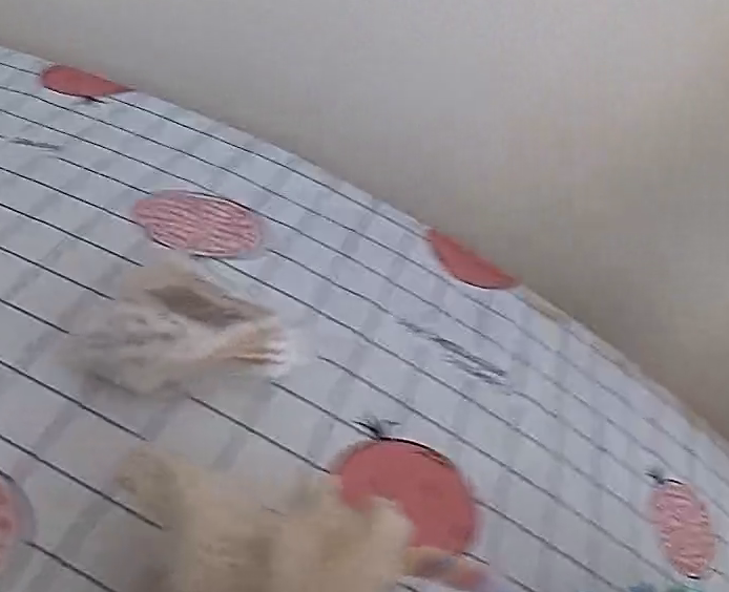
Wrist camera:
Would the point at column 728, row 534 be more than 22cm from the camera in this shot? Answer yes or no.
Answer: yes
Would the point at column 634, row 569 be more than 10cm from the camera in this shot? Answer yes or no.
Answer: yes
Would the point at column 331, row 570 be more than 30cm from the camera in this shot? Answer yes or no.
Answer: no
